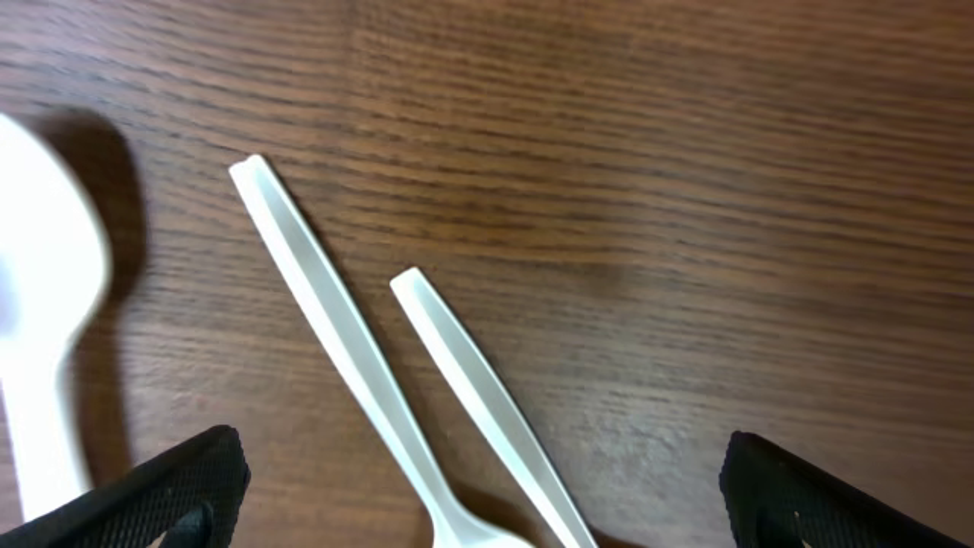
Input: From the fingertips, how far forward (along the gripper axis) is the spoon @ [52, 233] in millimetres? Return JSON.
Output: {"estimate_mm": 22}
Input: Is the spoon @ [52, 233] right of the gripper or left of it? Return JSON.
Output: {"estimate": "left"}
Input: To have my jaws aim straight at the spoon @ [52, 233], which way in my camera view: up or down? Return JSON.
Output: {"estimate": "up"}
